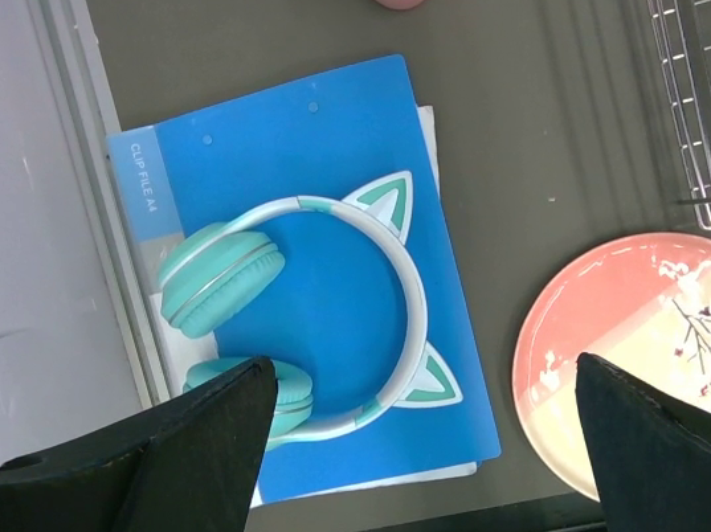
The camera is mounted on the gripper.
> How far away is the blue folder seen at column 254, row 155 from the hand's fingertips in cm? Return JSON.
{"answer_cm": 30.4}
> Q: lateral offset of the pink-and-cream plate seen at column 658, row 354 from the end effector's fingertips. [cm] Return JSON. Positive means right.
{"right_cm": 17.5}
> Quick check: fingertips to the pink-and-cream plate seen at column 658, row 354, along the approach axis, how far in cm? Return JSON.
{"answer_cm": 13.6}
